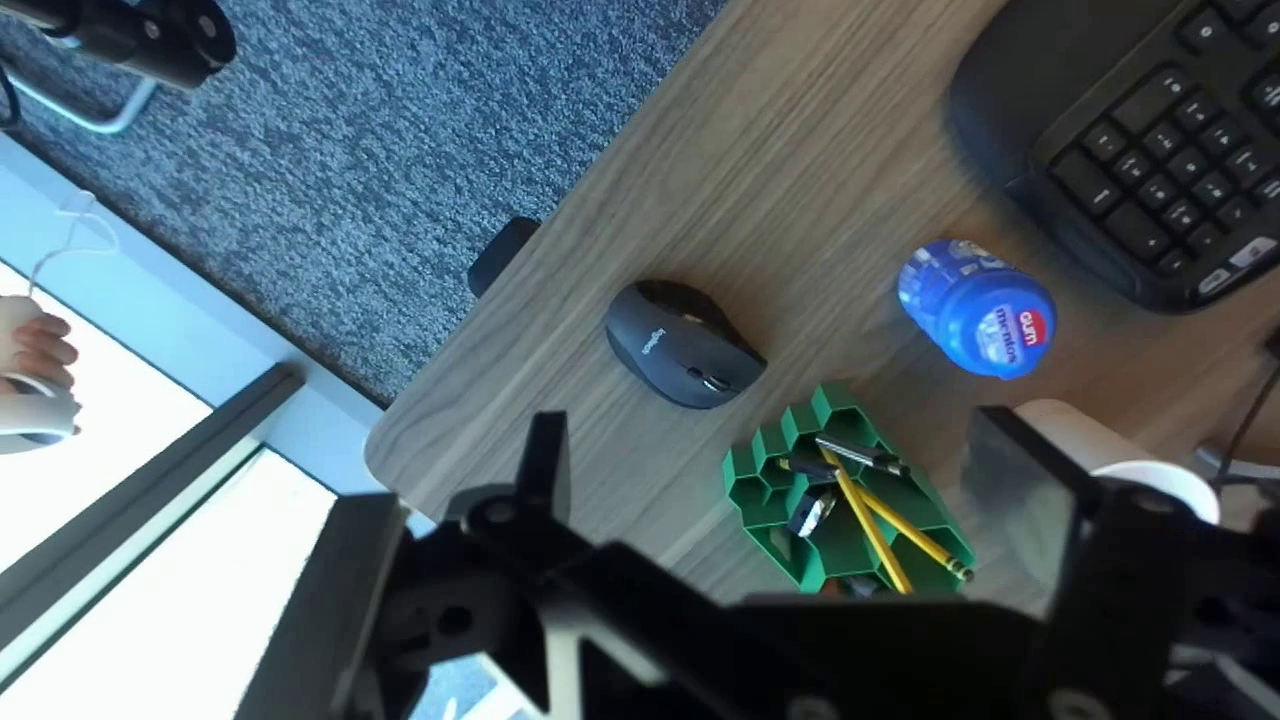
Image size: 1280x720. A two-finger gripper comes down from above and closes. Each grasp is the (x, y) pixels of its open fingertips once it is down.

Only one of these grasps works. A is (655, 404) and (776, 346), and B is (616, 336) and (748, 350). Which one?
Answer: A

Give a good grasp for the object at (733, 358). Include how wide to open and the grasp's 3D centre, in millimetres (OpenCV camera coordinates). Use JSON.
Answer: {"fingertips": [[644, 391], [723, 291]], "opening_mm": 87, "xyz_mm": [29, -11, 479]}

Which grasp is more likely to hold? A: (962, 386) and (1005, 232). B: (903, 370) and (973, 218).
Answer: A

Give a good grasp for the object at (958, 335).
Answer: [[928, 363], [1037, 255]]

